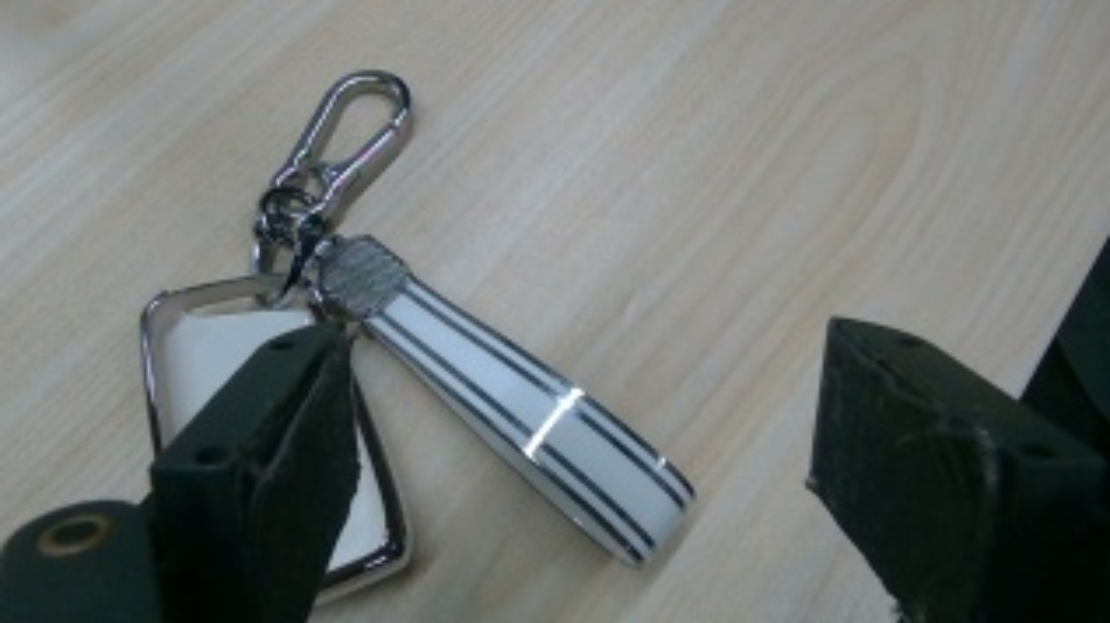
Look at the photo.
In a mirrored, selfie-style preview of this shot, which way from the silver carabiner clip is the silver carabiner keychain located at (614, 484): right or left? left
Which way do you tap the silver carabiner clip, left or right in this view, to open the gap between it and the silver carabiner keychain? left
